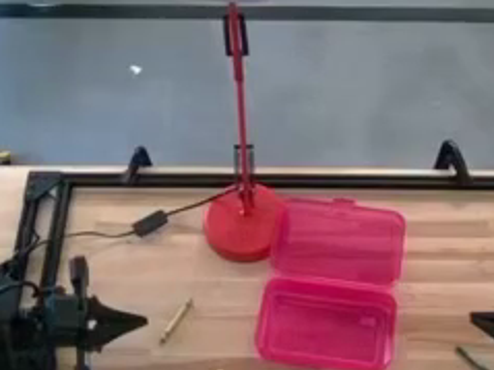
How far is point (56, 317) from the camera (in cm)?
80.4
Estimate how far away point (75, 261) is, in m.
0.881
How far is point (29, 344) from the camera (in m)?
0.854
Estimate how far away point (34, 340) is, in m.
0.845
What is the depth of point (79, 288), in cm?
88.6
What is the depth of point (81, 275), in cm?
87.7
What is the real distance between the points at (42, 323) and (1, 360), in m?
0.113
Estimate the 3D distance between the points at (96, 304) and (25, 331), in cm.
9.3
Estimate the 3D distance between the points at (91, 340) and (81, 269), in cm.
9.5
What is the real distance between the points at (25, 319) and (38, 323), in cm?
1.7
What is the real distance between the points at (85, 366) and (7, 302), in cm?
13.0
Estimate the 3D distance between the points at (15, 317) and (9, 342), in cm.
5.6
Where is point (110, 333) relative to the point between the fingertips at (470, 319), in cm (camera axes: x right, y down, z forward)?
-49.0, 1.8, -3.1
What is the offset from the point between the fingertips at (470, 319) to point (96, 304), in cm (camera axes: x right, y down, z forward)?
-50.7, -2.1, -3.8
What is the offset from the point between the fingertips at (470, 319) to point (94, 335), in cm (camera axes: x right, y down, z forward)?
-50.9, 2.0, -4.3
